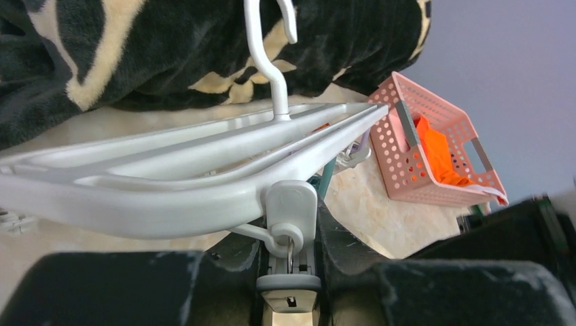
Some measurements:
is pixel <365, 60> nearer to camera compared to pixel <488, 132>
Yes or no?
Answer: yes
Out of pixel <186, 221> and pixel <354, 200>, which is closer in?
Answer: pixel <186, 221>
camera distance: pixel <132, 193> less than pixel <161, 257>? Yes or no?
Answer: no
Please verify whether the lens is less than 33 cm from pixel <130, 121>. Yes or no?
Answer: yes
